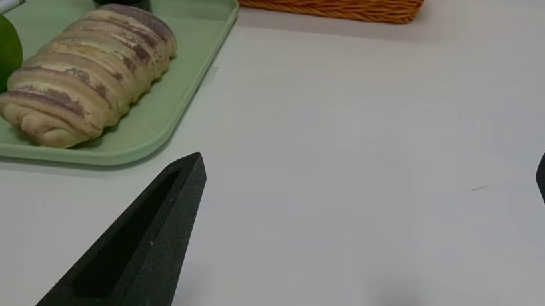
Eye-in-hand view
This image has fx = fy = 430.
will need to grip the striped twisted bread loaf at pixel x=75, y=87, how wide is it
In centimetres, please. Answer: 6.8
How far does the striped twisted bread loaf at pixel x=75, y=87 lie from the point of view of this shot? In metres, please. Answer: 0.255
